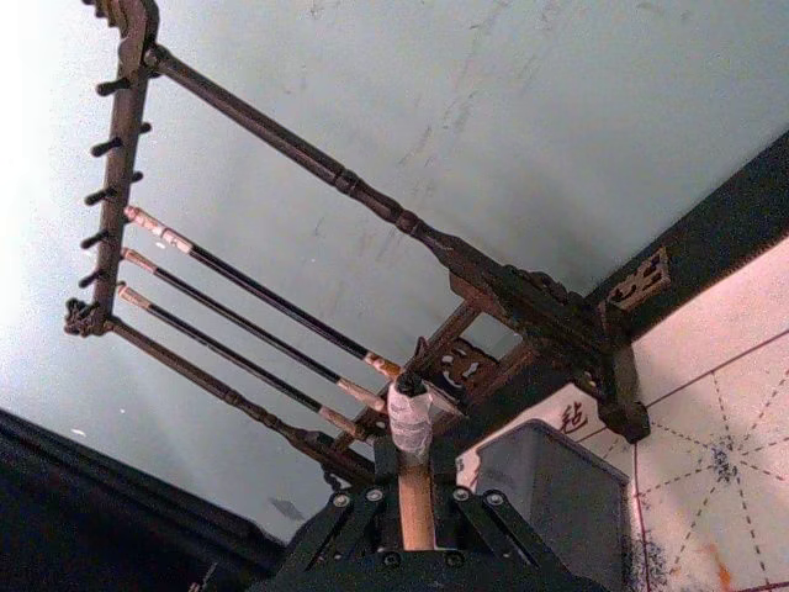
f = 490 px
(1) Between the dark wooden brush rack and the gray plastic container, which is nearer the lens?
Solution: It looks like the gray plastic container is nearer.
